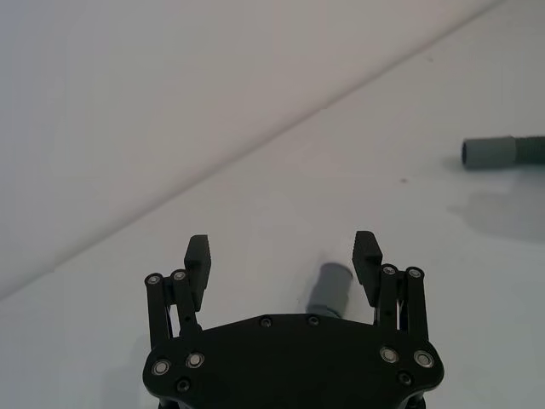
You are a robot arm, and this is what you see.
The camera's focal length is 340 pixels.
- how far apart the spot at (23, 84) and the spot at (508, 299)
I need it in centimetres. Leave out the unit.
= 38.2
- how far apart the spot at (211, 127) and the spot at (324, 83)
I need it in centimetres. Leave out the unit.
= 17.2
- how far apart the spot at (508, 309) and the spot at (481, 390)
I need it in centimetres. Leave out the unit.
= 6.0
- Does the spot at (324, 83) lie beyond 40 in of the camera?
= No.
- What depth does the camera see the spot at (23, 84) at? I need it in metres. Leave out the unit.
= 0.246
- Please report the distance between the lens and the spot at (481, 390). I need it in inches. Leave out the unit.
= 7.7
